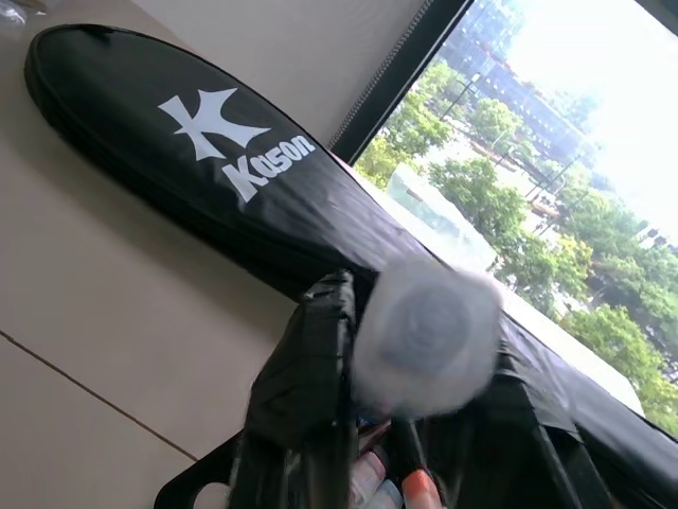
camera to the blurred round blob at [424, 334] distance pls 2.5 inches from the camera.
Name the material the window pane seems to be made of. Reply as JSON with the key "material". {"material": "glass"}
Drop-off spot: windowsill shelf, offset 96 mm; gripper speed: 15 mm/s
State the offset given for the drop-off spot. The drop-off spot's offset is 96 mm.
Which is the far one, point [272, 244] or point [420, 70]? Point [420, 70] is further away.
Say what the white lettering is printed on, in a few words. The black racket-shaped case
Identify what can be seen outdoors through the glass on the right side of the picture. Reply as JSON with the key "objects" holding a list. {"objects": ["green trees", "buildings"]}
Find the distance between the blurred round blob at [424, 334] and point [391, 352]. I get 0.2 inches.
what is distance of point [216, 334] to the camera Depth: 9.1 inches.
